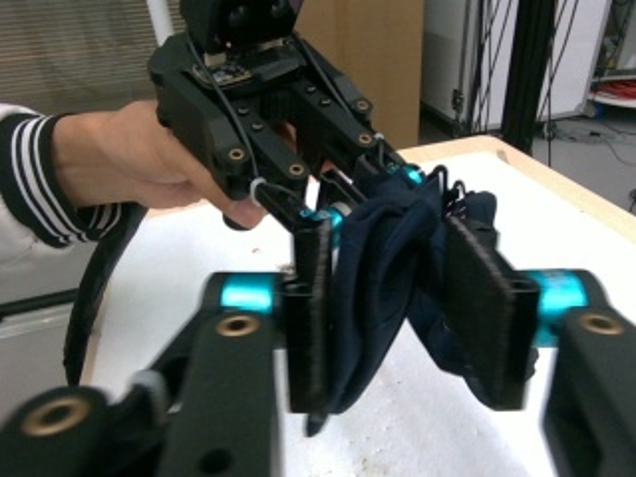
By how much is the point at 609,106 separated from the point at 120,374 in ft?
10.233

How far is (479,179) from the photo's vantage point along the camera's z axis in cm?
55.7

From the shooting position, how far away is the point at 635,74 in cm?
239.9

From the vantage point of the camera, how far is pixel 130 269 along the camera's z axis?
0.457 meters

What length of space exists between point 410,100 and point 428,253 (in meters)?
2.061

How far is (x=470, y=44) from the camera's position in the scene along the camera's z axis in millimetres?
1964

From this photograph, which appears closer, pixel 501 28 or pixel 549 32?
pixel 549 32

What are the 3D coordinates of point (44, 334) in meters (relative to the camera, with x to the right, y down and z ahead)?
(-0.905, 0.321, 1.484)

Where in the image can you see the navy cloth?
(376,259)

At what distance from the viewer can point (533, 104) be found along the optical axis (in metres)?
1.305

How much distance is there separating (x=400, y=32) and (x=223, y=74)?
6.290 ft

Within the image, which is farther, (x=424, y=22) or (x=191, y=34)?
(x=424, y=22)

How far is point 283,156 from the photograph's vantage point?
6.47 inches

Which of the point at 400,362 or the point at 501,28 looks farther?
the point at 501,28

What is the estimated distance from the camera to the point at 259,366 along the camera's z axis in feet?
0.208

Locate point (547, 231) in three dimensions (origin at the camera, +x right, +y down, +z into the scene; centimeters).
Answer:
(24.6, -0.7, 44.6)

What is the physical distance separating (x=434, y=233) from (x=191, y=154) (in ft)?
0.398

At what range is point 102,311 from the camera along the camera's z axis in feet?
1.332
